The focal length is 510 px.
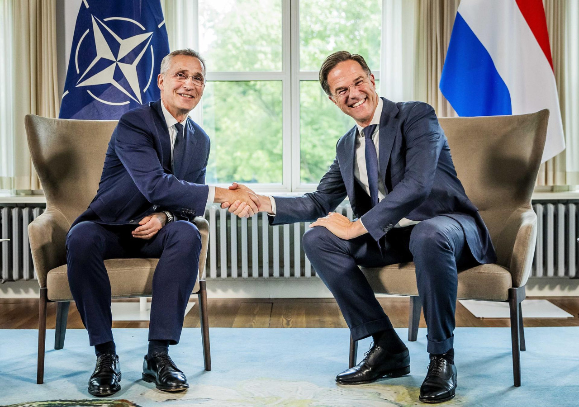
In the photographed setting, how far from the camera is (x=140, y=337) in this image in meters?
2.37

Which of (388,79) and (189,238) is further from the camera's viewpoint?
(388,79)

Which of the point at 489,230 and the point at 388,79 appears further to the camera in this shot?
the point at 388,79

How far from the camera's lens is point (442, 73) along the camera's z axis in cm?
301

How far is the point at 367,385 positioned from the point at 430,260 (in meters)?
0.50

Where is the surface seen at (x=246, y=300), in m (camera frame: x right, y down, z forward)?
(-0.27, 0.61, 3.25)

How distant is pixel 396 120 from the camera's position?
1.85 metres

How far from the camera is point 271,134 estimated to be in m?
3.46

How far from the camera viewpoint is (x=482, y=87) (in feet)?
9.58

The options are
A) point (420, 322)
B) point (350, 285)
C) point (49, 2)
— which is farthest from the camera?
point (49, 2)

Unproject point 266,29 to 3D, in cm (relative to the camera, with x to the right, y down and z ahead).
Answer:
(-15, -115, 338)

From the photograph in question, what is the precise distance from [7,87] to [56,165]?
1.40m

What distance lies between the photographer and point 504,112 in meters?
2.87

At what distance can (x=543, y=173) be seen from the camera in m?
3.08

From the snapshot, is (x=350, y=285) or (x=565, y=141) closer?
(x=350, y=285)

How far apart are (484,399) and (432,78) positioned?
2094 millimetres

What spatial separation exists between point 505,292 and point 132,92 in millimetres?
2274

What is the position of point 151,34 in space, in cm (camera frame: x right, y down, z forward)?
(-80, -99, 299)

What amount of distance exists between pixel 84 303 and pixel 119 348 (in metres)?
0.57

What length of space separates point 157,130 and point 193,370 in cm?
91

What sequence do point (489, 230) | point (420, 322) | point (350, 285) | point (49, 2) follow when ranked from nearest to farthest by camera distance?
point (350, 285), point (489, 230), point (420, 322), point (49, 2)

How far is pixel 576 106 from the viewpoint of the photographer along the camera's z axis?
121 inches

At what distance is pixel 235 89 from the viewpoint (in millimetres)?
3416
